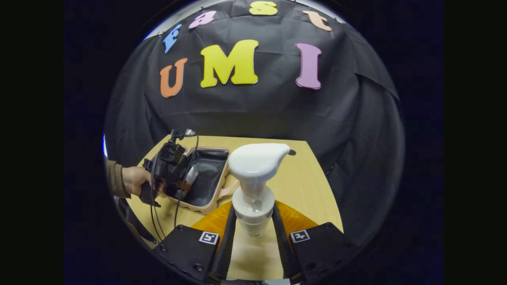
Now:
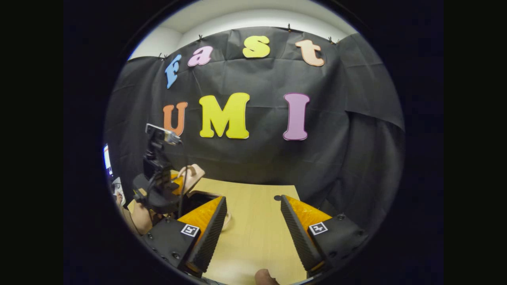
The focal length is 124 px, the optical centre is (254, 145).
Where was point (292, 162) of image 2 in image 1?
[305, 114]
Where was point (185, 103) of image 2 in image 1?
[184, 59]
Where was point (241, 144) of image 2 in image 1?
[248, 90]
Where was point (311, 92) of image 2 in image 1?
[322, 47]
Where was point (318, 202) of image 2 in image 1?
[329, 164]
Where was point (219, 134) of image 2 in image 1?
[223, 81]
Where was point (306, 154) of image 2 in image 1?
[318, 106]
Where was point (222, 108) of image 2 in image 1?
[226, 55]
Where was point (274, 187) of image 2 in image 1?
[285, 141]
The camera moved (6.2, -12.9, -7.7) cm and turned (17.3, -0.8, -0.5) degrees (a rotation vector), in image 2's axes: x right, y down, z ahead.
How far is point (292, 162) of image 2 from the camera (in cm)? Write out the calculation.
Same point in image 1: (305, 114)
Lens distortion: too large to triangulate
Depth ≈ 78.9 cm
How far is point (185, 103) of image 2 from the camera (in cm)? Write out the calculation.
Same point in image 1: (184, 59)
Lens distortion: too large to triangulate
Depth ≈ 79.4 cm
